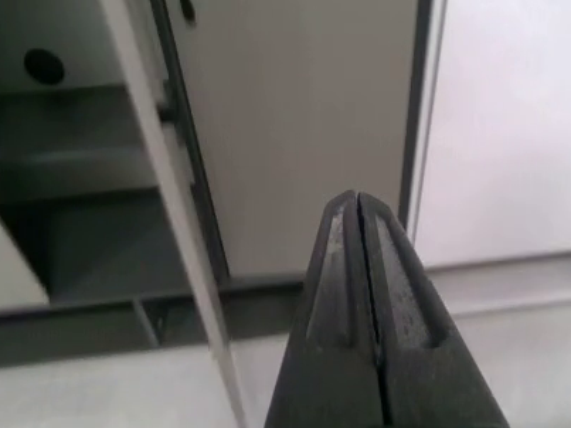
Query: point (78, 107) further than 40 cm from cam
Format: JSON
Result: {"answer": true}
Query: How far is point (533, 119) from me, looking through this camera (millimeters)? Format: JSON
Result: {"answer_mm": 489}
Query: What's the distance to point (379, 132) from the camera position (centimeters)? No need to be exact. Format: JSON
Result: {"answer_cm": 49}
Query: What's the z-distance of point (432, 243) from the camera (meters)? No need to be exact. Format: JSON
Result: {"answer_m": 0.60}
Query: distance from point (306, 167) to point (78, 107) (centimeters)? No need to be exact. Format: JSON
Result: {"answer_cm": 35}
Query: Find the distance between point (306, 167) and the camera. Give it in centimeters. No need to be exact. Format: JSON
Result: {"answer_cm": 51}
